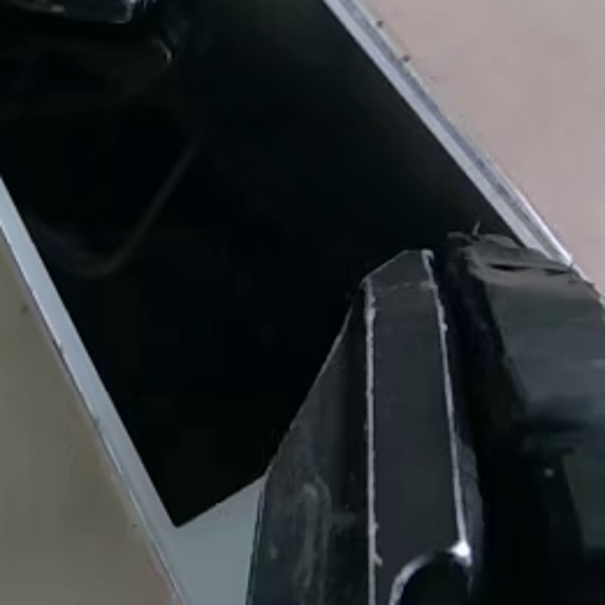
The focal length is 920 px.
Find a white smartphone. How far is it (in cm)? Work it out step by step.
Pixel: (195, 193)
Edges: (38, 313), (432, 101)
Apparent size = √((432 - 38)² + (313 - 101)²) = 447 px
True size ≈ 5.5 cm
Distance = focal length · true size / apparent size = 920 · 5.5 / 447 = 11.3 cm
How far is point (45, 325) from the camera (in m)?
0.106
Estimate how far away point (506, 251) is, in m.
0.088
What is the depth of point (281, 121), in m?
0.116
